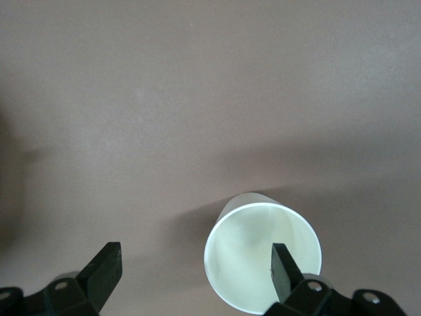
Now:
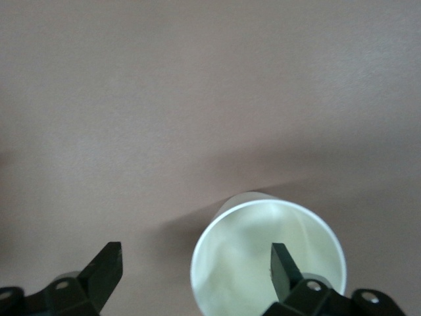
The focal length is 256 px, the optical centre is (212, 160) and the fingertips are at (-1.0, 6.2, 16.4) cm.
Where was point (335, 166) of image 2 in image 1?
[328, 167]
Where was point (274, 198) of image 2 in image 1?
[272, 201]
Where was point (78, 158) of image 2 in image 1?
[106, 156]
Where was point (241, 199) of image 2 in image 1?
[243, 200]
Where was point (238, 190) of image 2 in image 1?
[241, 190]
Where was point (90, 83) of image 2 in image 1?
[119, 93]
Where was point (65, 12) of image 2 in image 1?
[101, 30]
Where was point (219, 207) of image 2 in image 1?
[224, 205]
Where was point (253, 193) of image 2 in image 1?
[254, 194]
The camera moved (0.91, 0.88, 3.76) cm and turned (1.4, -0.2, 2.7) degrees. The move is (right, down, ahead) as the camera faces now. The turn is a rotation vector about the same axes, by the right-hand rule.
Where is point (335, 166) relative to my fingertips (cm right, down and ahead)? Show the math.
Match in image 1: (328, 167)
Lens distortion: small
With the camera's turn undone = (328, 167) rotated by (-1.4, 0.2, -2.7) degrees = (330, 168)
Parallax in x = 330 - 335 = -5 px, too small to triangulate
Depth by eye: about 20.4 cm
Right of the camera = (x - centre x) * depth / focal length = (335 - 212) * 20.4 / 256 = 9.8 cm
Down from the camera = (y - centre y) * depth / focal length = (166 - 160) * 20.4 / 256 = 0.5 cm
Offset = (right, down, depth) - fingertips = (9.8, 0.5, 20.4) - (-1.0, 6.2, 16.4) = (10.8, -5.7, 4.0) cm
Between the fingers? no
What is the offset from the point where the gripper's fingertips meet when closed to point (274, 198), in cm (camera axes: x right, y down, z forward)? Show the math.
Match in image 1: (272, 201)
Lens distortion: small
With the camera's turn undone = (272, 201) rotated by (-1.4, 0.2, -2.7) degrees = (275, 205)
Parallax in y = 205 - 198 = 7 px, too small to triangulate
Depth by eye: about 15.7 cm
Right of the camera = (x - centre x) * depth / focal length = (274 - 212) * 15.7 / 256 = 3.8 cm
Down from the camera = (y - centre y) * depth / focal length = (198 - 160) * 15.7 / 256 = 2.3 cm
Offset = (right, down, depth) - fingertips = (3.8, 2.3, 15.7) - (-1.0, 6.2, 16.4) = (4.8, -3.9, -0.7) cm
Between the fingers? no
